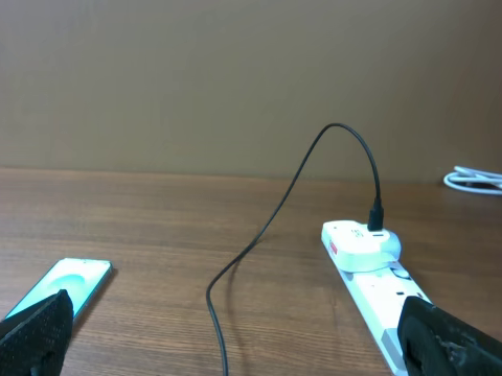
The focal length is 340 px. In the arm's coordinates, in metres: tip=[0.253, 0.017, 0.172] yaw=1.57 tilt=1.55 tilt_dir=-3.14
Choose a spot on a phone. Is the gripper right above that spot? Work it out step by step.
Phone: pixel (77, 275)
Going straight down, the gripper lands: below the image
Gap right in the image ≈ -0.175 m
Gap up in the image ≈ 0.221 m
Image right, in the arm's axes = (cos(yaw), sin(yaw)) = (cos(1.57), sin(1.57)) = (0.001, 1.000)
Image up, in the arm's axes = (-sin(yaw), cos(yaw)) = (-1.000, 0.001)
Move = gap right * image right + gap up * image up = -0.175 * (0.001, 1.000) + 0.221 * (-1.000, 0.001) = (-0.221, -0.175) m
Goal = tip + move = (0.253, 0.017) + (-0.221, -0.175) = (0.032, -0.158) m
Length of the move = sqrt((-0.221)^2 + (-0.175)^2) = 0.282 m
Lined up (within 0.02 m)? 0.282 >= 0.02, so no
